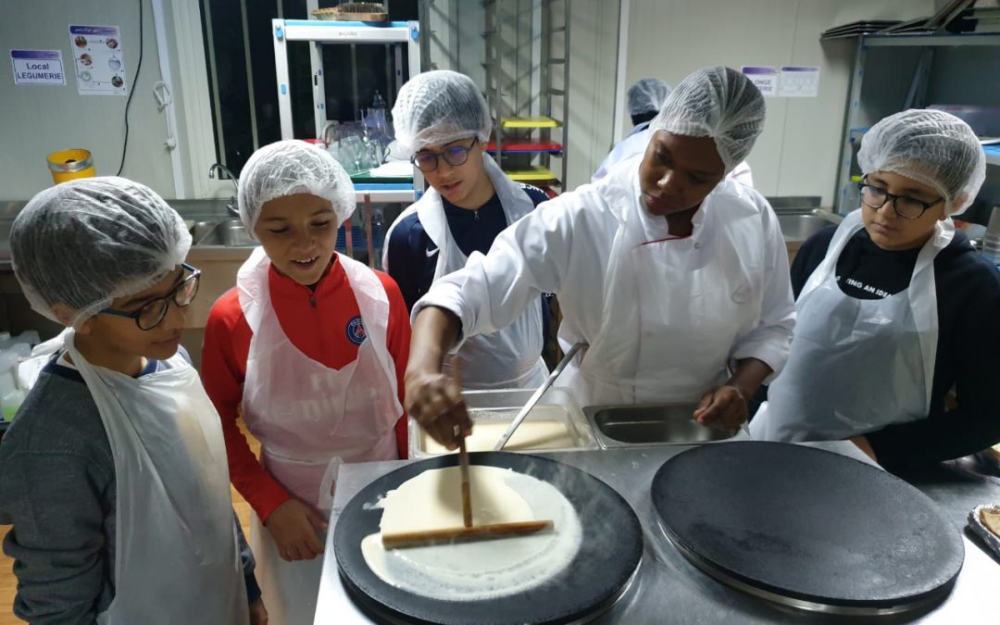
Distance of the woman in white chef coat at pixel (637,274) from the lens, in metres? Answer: The depth is 1.376 metres.
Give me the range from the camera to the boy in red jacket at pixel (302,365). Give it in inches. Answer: The boy in red jacket at pixel (302,365) sits about 57.6 inches away.
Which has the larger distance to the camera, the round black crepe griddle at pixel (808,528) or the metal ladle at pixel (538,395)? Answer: The metal ladle is more distant.
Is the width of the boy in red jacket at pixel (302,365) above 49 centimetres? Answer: no
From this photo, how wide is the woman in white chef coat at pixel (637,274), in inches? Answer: Looks like 17.9 inches.
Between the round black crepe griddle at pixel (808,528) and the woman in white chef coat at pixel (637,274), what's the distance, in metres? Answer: Approximately 0.505 metres.
